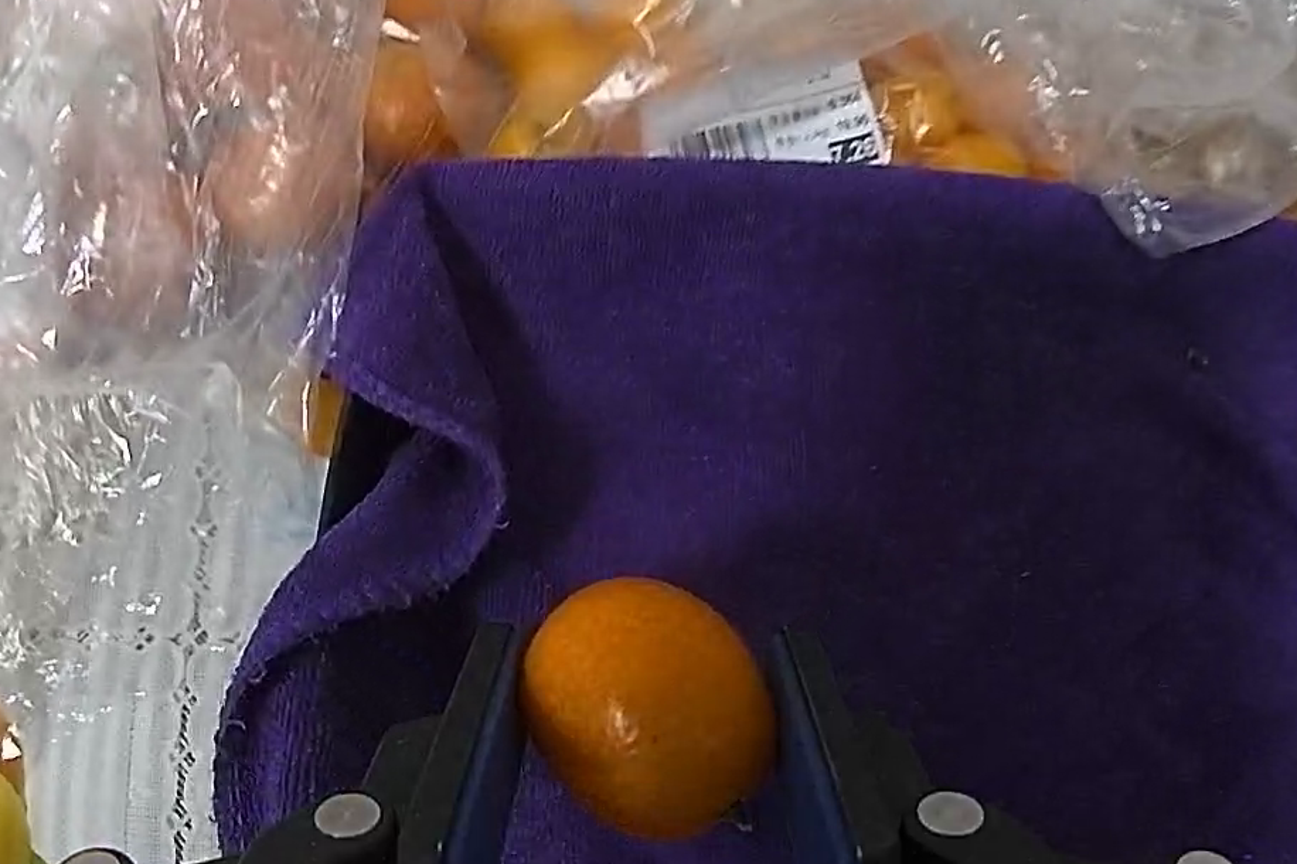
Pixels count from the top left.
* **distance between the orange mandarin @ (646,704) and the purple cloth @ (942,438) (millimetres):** 114
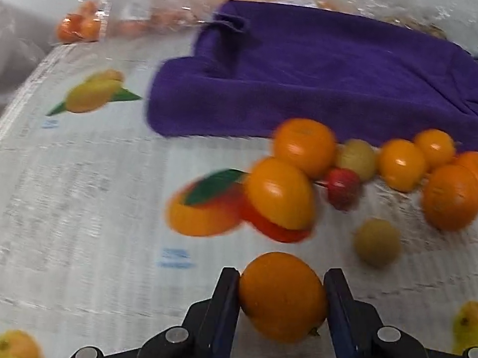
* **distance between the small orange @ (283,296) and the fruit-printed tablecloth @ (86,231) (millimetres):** 118
